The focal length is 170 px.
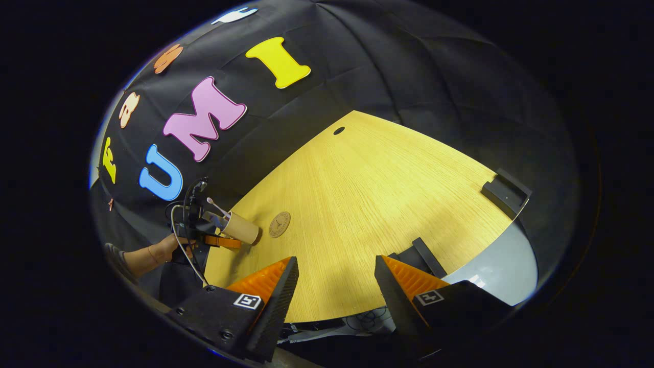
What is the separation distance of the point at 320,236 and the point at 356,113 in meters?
0.622

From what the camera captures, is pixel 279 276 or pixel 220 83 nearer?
pixel 279 276

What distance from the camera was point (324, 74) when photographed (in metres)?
0.548

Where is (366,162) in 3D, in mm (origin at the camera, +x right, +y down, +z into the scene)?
(93, -71, 388)

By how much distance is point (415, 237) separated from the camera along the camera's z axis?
197mm

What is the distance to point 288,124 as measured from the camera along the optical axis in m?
0.677

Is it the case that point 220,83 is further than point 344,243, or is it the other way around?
point 220,83

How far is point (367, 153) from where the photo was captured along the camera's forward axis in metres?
0.409

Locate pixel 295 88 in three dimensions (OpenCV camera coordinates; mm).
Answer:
(-138, -480, 566)

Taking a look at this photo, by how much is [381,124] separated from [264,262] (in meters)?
0.572

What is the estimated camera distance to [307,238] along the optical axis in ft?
1.109

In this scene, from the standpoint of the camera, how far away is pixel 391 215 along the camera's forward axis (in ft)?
0.819

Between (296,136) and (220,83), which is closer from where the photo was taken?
(220,83)

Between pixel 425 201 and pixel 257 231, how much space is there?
451mm

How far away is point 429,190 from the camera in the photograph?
22.9cm

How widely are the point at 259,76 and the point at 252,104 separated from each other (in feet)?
0.471

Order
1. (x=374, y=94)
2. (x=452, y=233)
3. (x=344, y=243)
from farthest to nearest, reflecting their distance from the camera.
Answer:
1. (x=374, y=94)
2. (x=344, y=243)
3. (x=452, y=233)

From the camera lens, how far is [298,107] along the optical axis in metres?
0.631

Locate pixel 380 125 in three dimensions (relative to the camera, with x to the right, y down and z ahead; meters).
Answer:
(0.165, -0.224, 0.465)

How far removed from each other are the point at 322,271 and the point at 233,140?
0.691 metres

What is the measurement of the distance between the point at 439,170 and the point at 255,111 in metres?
0.694

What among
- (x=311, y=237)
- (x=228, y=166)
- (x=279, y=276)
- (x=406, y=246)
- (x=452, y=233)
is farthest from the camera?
(x=228, y=166)

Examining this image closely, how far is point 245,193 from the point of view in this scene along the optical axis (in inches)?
33.37
